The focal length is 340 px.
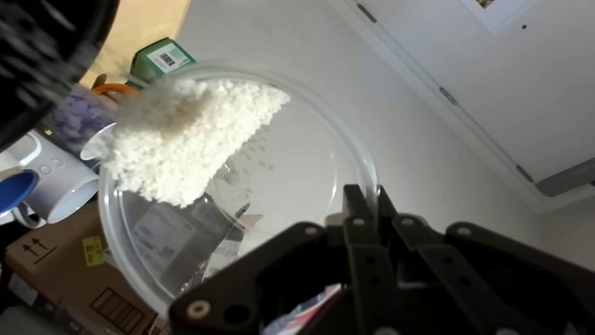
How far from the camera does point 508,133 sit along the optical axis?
2.14 metres

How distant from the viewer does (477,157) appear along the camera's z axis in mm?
2323

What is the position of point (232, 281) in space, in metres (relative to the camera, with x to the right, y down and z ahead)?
(-0.019, 0.031, 0.094)

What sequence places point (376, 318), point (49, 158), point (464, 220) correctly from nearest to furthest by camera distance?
1. point (376, 318)
2. point (49, 158)
3. point (464, 220)

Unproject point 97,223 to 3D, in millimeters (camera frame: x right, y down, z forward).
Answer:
(-355, 97, 600)

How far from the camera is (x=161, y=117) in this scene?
17.6cm

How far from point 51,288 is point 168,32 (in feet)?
1.56

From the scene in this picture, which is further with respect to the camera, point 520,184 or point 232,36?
point 520,184

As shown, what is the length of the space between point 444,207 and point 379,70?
3.044 feet

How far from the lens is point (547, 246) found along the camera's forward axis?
2.16 metres

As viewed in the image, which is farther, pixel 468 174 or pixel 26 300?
pixel 468 174

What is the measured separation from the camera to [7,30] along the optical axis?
0.761ft

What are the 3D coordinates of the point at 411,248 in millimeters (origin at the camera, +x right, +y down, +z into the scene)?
(35, 25, 107)

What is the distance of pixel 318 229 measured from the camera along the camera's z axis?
12.0 cm

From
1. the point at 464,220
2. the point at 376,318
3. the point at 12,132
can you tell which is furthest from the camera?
the point at 464,220

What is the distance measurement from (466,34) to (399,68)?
0.42 m

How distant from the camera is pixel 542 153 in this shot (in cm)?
212.0

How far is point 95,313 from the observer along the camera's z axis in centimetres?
53.5

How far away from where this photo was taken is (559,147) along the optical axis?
2.05 metres

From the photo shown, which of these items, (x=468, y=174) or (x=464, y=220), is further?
(x=468, y=174)

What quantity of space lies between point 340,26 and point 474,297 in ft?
7.41

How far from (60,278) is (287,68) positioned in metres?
1.38

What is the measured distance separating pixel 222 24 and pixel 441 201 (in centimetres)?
147.1
